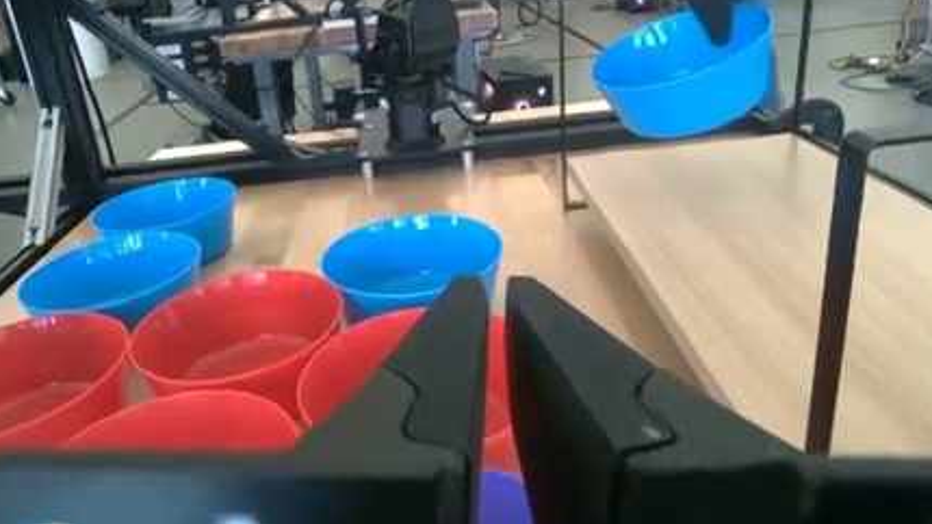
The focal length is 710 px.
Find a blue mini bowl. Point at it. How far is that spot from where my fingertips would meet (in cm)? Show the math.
Where the fingertips would meet: pixel (499, 317), depth ~ 10.9 cm
Blue mini bowl: pixel (126, 271), depth ~ 50.8 cm
Ahead = object depth - fingertip depth = 50.8 - 10.9 = 39.9 cm
Right of the fingertips ~ -23.1 cm
Down from the fingertips ~ 3.5 cm
Straight-line distance = sqrt(ahead**2 + right**2 + down**2) = sqrt(39.9**2 + (-23.1)**2 + 3.5**2) = 46.2 cm
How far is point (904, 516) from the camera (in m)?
0.035
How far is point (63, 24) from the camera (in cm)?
67.8
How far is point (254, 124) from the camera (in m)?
0.725
